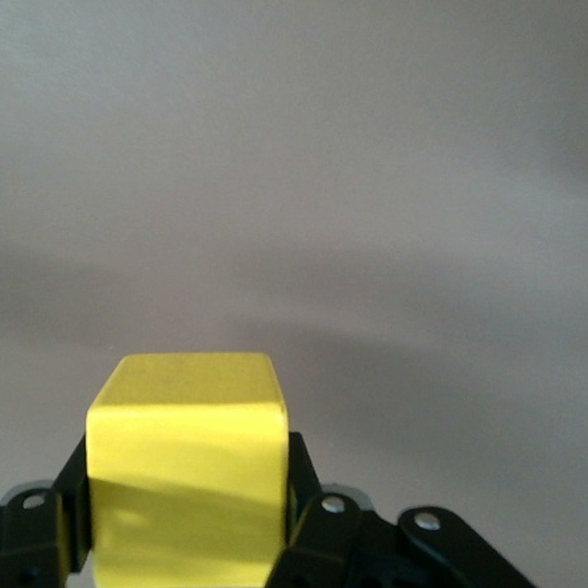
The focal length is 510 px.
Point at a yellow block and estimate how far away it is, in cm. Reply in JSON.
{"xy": [189, 435], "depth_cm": 12.9}
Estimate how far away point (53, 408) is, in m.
0.348
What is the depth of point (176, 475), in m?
0.130
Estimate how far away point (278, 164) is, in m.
0.303
